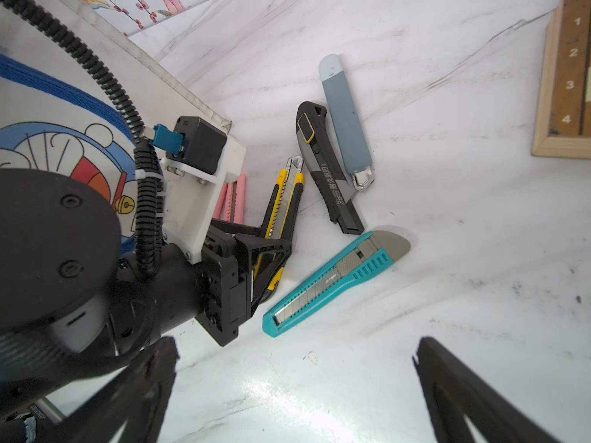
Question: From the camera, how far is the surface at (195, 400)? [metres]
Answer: 0.279 metres.

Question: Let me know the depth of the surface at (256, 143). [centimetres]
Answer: 33.0 centimetres.

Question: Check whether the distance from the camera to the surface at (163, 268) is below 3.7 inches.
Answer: No.

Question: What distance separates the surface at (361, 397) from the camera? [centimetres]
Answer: 21.3 centimetres.

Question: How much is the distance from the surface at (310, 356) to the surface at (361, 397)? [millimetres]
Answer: 52 millimetres.

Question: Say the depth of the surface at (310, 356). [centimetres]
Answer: 23.8 centimetres.

